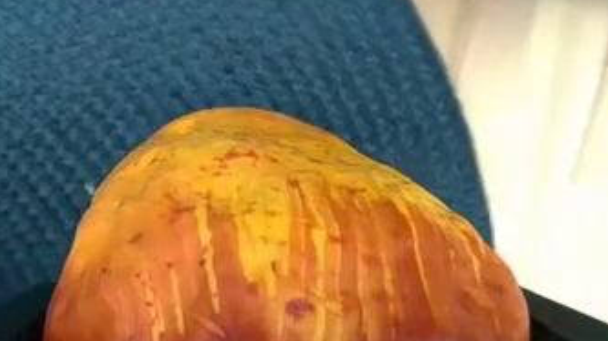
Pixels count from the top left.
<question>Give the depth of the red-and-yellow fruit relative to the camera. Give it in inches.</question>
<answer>The camera is 2.6 inches from the red-and-yellow fruit.</answer>
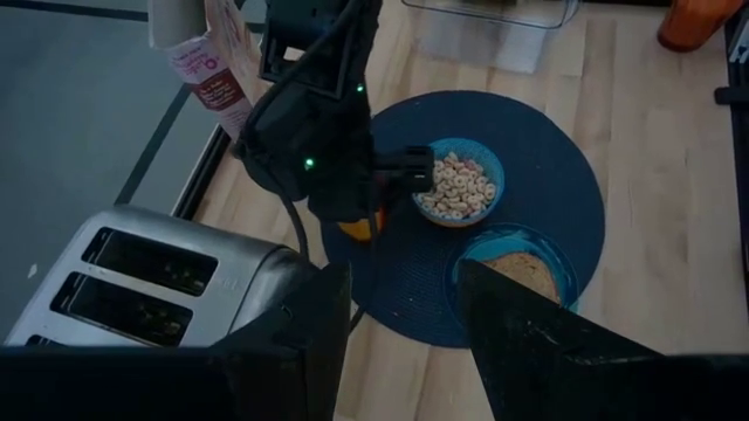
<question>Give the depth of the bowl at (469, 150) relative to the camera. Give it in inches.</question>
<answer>The camera is 19.9 inches from the bowl at (469, 150).</answer>
